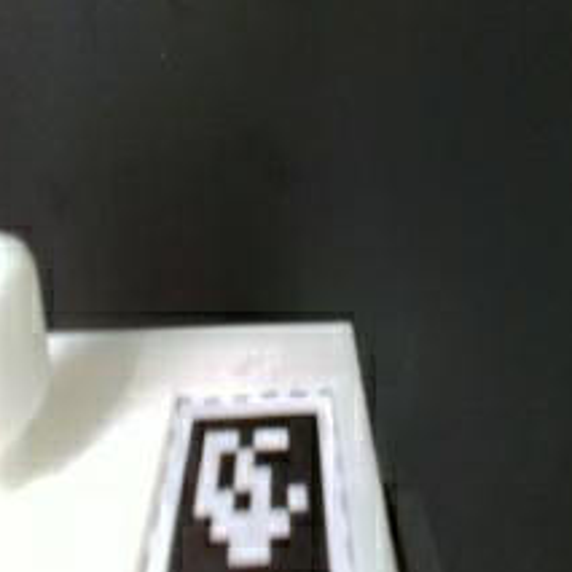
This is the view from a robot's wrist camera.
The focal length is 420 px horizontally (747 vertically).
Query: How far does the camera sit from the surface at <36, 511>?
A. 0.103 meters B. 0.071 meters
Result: B
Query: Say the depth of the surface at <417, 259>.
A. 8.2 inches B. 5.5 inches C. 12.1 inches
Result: B
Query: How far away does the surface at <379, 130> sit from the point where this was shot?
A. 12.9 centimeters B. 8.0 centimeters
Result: A
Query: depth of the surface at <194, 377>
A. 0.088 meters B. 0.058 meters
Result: A
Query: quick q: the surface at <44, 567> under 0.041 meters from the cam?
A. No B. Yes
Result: A
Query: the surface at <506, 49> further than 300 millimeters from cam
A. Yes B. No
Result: B
